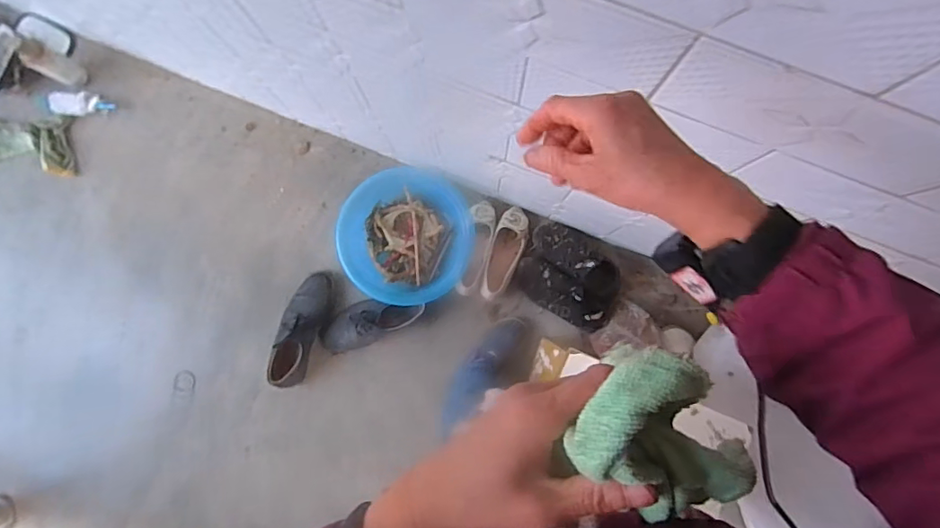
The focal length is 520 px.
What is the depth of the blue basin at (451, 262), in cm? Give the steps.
Edge pixels: (335, 235), (475, 235)
True span across the view ≈ 32.7 cm
Span in pixels = 475 - 335 = 140 px
Depth = focal length * true span / span in pixels = 520 * 32.7 / 140 = 121.5 cm
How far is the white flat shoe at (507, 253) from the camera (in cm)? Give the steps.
Edge pixels: (521, 209), (486, 300)
True span across the view ≈ 22.1 cm
Span in pixels = sqrt((521 - 486)^2 + (300 - 209)^2) = 97 px
Depth = focal length * true span / span in pixels = 520 * 22.1 / 97 = 118.5 cm
